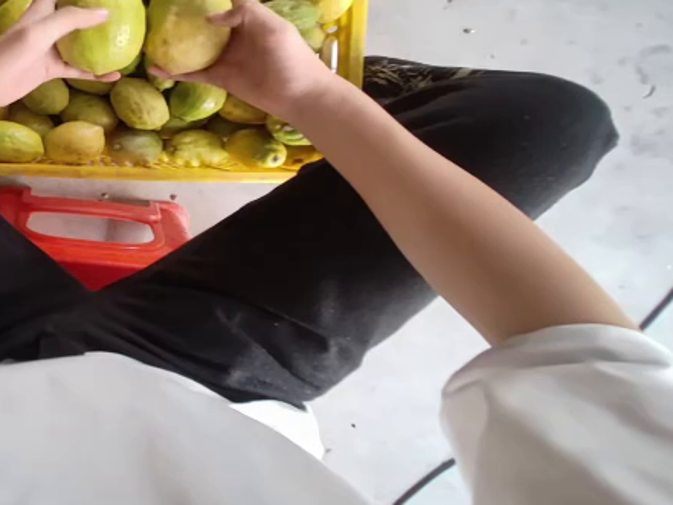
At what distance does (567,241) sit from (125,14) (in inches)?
38.70

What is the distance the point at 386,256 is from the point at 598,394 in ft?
0.398

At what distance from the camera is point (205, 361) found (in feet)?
1.184

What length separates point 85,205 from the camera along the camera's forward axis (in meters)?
0.591

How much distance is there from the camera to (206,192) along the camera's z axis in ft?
2.489

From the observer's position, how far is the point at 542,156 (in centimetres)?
35.7

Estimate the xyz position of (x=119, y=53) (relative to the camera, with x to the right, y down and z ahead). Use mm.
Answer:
(-125, -170, 277)

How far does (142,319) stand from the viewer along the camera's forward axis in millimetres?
369

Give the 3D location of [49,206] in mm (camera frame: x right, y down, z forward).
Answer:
(-348, -56, 570)

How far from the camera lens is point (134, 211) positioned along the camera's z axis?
621 mm

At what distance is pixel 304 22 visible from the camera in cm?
44.6

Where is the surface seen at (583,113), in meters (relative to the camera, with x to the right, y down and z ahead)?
(0.135, -0.111, 0.361)

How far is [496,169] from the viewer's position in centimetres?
35.1

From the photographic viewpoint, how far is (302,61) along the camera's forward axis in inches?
11.66

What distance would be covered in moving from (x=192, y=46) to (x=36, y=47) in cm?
11.3
